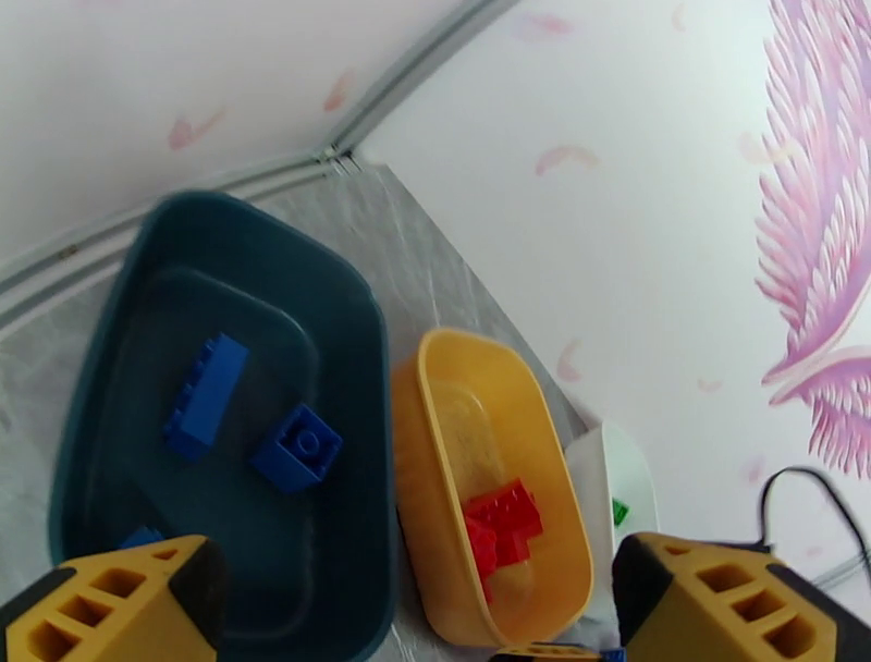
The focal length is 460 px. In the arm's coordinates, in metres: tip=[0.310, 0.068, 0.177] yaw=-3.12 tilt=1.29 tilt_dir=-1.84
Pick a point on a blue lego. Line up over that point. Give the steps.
Blue lego: at (200, 403)
Going straight down, the gripper lands at: (196, 589)
Offset right in the image ≈ -0.025 m
Offset up in the image ≈ 0.089 m
Image right, in the arm's axes = (cos(yaw), sin(yaw)) = (cos(-3.12), sin(-3.12)) = (-1.000, -0.022)
Image up, in the arm's axes = (-sin(yaw), cos(yaw)) = (0.022, -1.000)
Move = offset right × image right + offset up × image up = -0.025 × (-1.000, -0.022) + 0.089 × (0.022, -1.000) = (0.027, -0.088) m
New position = tip + move = (0.310, 0.068) + (0.027, -0.088) = (0.337, -0.020) m
Distance to move = √(0.027² + (-0.088)²) = 0.092 m
Lined up already (within 0.02 m)? 0.092 ≥ 0.02, so no
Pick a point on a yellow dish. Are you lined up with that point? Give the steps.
Yellow dish: at (473, 426)
Going straight down, the gripper lands at: (196, 589)
Offset right in the image ≈ 0.221 m
Offset up in the image ≈ 0.185 m
Image right, in the arm's axes = (cos(yaw), sin(yaw)) = (cos(-3.12), sin(-3.12)) = (-1.000, -0.022)
Image up, in the arm's axes = (-sin(yaw), cos(yaw)) = (0.022, -1.000)
Move = offset right × image right + offset up × image up = 0.221 × (-1.000, -0.022) + 0.185 × (0.022, -1.000) = (-0.217, -0.190) m
New position = tip + move = (0.310, 0.068) + (-0.217, -0.190) = (0.093, -0.122) m
Distance to move = √((-0.217)² + (-0.190)²) = 0.288 m
Lined up (within 0.02 m)? 0.288 ≥ 0.02, so no
